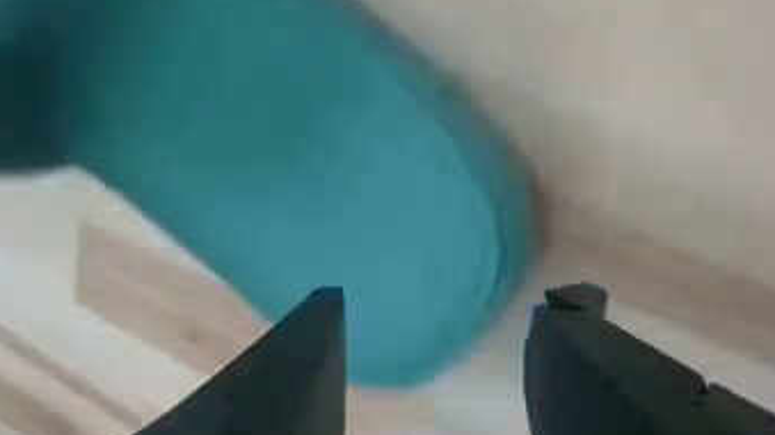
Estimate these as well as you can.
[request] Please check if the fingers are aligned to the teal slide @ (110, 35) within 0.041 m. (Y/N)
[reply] N
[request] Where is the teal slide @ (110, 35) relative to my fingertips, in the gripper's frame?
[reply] 0.081 m to the left, 0.022 m up, 0.113 m forward
